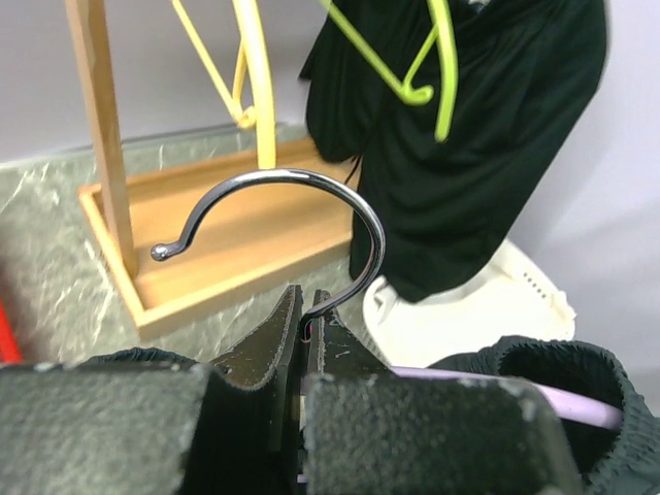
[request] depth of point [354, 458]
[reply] Approximately 0.030 metres.
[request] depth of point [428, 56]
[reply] Approximately 0.530 metres.
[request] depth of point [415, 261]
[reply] Approximately 0.622 metres.
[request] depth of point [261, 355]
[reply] Approximately 0.085 metres.
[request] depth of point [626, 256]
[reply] Approximately 0.634 metres.
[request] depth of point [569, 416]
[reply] Approximately 0.158 metres.
